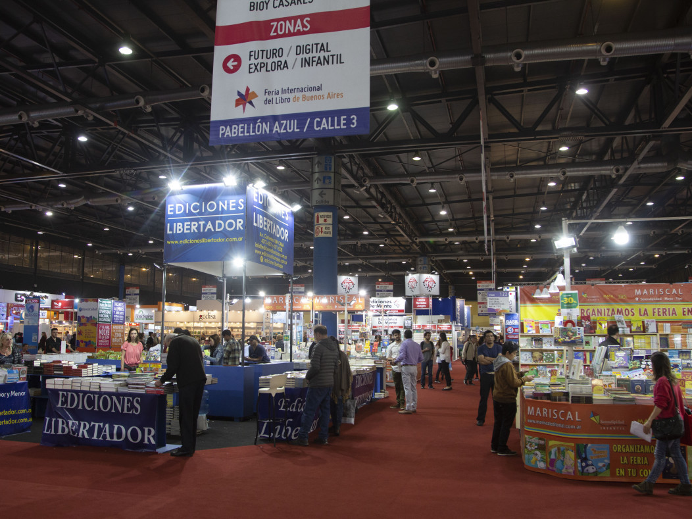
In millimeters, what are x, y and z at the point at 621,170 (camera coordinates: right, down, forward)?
(6443, -2078, 12684)

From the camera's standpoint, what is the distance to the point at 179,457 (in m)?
5.93

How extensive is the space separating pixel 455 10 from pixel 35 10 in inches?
244

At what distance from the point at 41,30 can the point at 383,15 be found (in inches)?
216

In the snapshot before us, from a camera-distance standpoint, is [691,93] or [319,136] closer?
[319,136]

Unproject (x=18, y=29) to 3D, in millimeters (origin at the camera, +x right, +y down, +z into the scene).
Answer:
(-5430, -3812, 8491)

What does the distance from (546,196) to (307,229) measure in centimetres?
958

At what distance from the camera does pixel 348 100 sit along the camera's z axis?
136 inches

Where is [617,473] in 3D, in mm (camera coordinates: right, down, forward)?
(2673, 2118, 5349)

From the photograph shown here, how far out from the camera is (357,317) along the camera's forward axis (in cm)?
2675

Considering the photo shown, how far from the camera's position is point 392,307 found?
69.7ft

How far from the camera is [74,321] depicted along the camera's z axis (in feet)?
77.2

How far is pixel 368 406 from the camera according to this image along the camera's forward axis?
11.2 m

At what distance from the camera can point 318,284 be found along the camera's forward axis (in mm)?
11828

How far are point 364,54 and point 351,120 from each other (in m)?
0.46

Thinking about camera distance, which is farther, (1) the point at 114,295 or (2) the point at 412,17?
(1) the point at 114,295

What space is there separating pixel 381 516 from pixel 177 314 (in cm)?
1922

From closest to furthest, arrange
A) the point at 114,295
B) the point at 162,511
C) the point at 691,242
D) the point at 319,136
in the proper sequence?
the point at 319,136 < the point at 162,511 < the point at 691,242 < the point at 114,295

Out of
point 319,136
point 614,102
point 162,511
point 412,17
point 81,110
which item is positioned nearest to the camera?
point 319,136

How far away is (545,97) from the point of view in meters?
11.1

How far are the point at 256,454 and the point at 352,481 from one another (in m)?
1.51

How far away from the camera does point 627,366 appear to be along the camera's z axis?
28.6ft

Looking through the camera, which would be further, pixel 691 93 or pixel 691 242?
pixel 691 242
